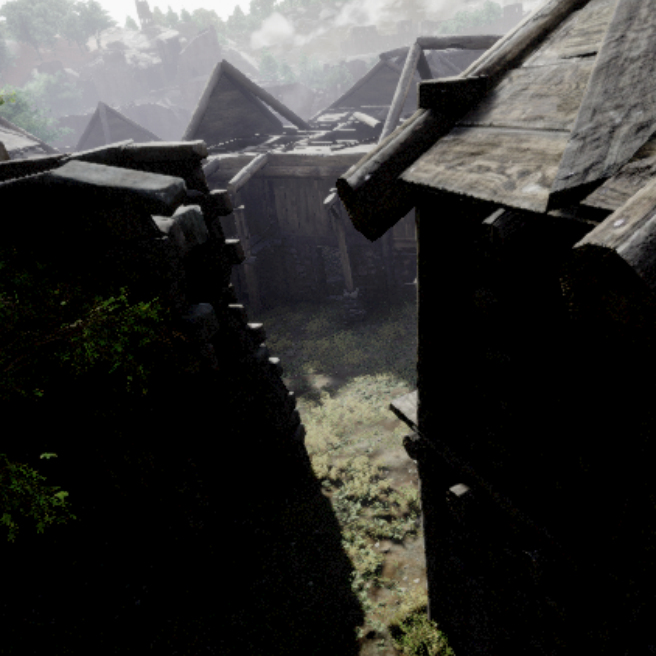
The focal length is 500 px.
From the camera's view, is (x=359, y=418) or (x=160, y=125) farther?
(x=160, y=125)

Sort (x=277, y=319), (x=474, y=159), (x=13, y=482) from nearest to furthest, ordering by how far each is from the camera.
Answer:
(x=474, y=159) < (x=13, y=482) < (x=277, y=319)

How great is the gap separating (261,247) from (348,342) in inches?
228

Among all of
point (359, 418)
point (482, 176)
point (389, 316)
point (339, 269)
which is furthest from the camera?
point (339, 269)

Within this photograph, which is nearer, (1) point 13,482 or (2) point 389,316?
(1) point 13,482

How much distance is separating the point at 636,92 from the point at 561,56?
46.3 inches

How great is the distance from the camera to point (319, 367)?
16321 mm

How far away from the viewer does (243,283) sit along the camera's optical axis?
76.3 ft

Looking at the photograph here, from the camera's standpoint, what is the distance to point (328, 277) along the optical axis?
24.3 metres

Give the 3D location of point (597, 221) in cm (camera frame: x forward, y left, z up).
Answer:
(219, -121, 47)

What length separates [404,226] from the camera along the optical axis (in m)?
18.8

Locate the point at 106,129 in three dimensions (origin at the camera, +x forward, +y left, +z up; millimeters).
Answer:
(40127, 15734, 13938)

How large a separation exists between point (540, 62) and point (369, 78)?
32.7 m

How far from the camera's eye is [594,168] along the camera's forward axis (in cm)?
233

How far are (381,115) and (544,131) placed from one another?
31.6m

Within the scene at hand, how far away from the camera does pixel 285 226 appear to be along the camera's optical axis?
69.2 ft

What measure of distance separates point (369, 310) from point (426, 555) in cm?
1429

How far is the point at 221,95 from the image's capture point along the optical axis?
2514cm

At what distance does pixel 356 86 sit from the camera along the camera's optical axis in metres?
34.0

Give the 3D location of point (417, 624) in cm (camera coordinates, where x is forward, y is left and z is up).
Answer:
(720, -141, -468)

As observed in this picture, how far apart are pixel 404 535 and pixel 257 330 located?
4.98 metres

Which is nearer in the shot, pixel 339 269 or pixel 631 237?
pixel 631 237

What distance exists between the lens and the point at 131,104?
66.1m
